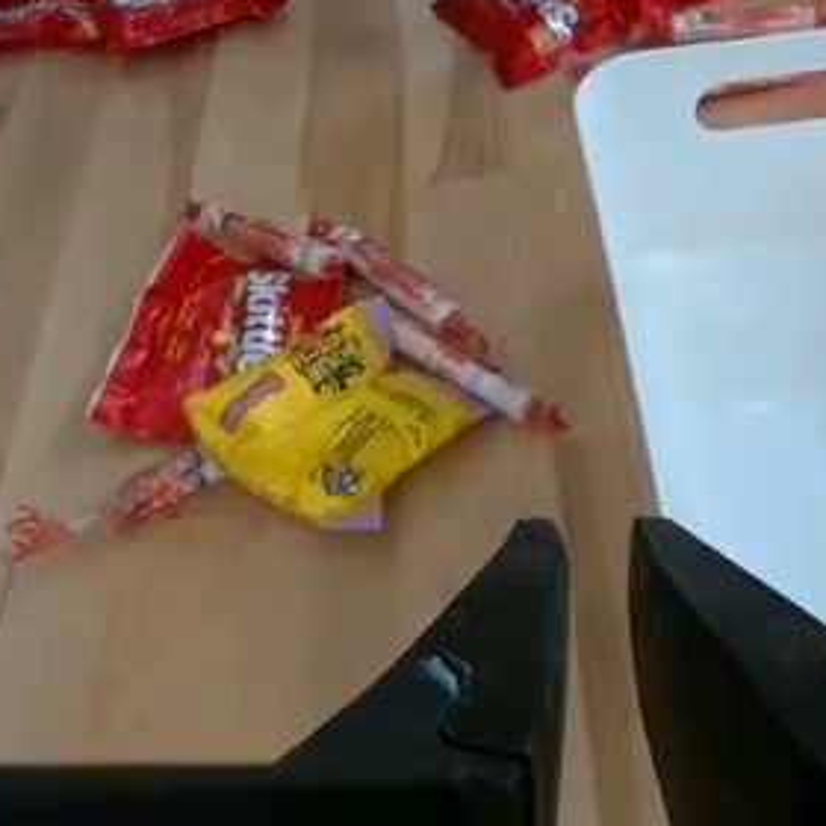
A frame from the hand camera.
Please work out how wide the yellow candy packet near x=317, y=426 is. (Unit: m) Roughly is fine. ~0.06 m.
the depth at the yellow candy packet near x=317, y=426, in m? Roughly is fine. ~0.28 m.
